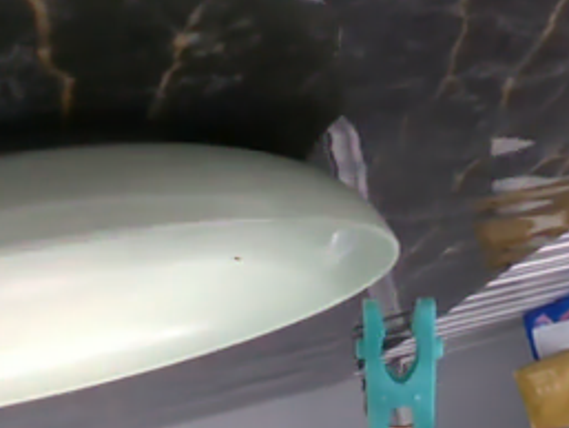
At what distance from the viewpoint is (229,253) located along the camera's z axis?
1.107ft

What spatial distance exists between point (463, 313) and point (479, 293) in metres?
0.09

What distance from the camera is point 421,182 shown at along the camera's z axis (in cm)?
33.5

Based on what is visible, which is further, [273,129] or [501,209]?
[501,209]

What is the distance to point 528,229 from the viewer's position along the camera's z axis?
1.538ft

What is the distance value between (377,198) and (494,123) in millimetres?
62

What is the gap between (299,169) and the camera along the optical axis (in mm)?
237

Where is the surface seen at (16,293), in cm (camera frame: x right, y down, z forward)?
(-8.3, 2.5, 33.0)

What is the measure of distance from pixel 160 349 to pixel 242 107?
0.504 feet

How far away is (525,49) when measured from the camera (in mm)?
238

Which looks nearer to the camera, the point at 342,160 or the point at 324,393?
the point at 342,160

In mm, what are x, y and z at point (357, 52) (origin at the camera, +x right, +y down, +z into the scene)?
(16, -35, 217)

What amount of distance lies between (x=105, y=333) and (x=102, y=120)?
0.15 metres

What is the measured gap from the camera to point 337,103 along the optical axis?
24.4cm

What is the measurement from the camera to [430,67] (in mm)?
235

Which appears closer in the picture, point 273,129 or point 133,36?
point 133,36

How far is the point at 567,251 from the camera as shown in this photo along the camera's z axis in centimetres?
56.4
